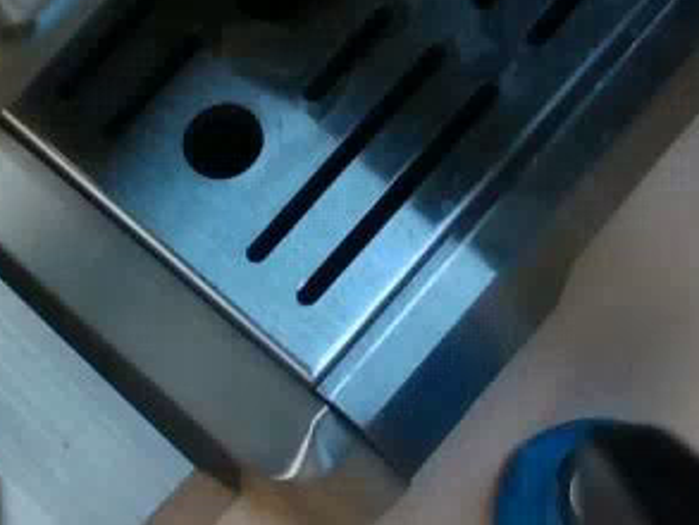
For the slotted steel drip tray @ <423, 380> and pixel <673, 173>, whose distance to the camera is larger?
Pixel <673, 173>

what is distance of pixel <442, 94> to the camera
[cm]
33 cm

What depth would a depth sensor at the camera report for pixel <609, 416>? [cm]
36 cm

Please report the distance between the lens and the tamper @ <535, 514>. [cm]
34 cm

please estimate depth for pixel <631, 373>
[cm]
37 cm

